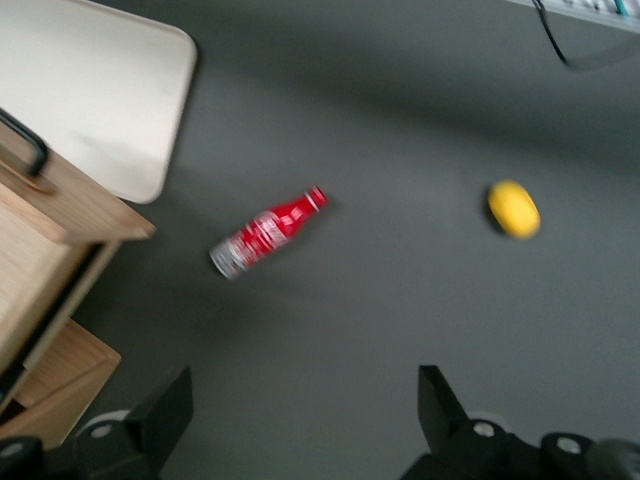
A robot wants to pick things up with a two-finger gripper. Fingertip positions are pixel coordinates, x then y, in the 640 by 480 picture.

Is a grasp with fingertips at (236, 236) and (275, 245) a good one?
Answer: No

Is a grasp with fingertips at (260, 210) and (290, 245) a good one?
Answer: Yes

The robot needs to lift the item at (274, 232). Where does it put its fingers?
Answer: [[258, 210], [285, 250]]

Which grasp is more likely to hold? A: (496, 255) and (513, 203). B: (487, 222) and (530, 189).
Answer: B

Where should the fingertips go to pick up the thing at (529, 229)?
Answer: [[505, 237], [515, 181]]

